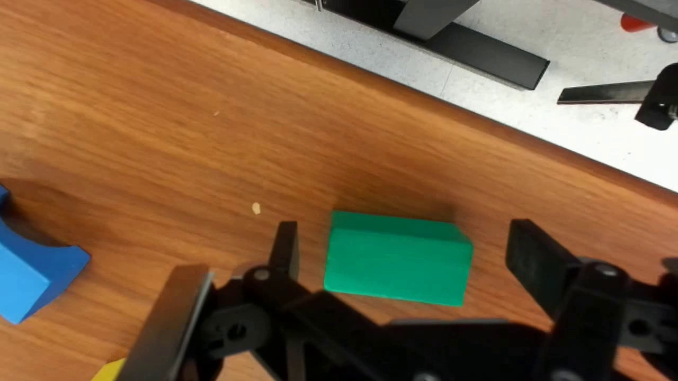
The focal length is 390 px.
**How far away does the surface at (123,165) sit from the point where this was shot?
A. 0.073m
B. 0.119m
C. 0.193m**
C

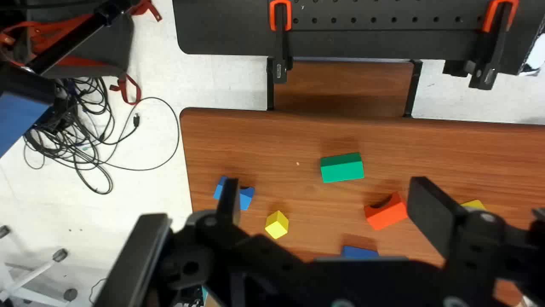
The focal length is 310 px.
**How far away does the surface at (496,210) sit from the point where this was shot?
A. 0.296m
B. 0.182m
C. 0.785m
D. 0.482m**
D

